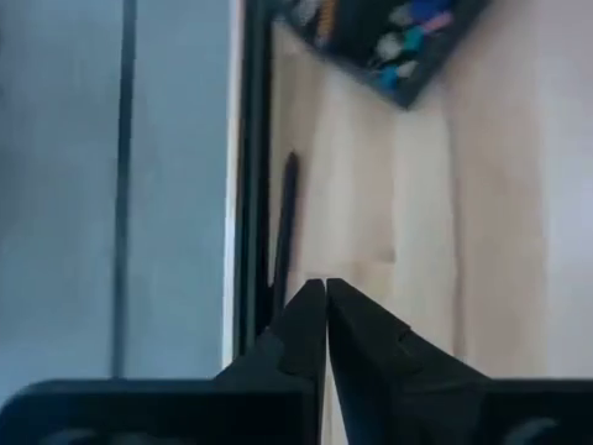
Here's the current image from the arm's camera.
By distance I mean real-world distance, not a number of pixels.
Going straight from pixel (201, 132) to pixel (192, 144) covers 0.06 metres.
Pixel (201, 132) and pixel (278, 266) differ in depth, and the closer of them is pixel (278, 266).
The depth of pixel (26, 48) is 2.04 metres.
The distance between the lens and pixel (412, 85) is 0.27 metres.
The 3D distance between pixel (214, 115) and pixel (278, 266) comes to 1.29 metres.
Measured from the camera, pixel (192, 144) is 1.52 metres away.
